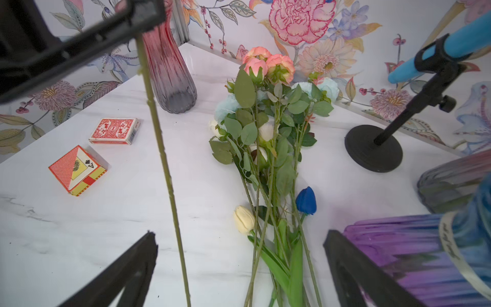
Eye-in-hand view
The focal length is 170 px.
farther target (the red card box at [114, 131], the orange-and-yellow card box at [77, 170]) - the red card box
estimated 3D distance, the red card box at [114, 131] to the orange-and-yellow card box at [77, 170] - 10.5 cm
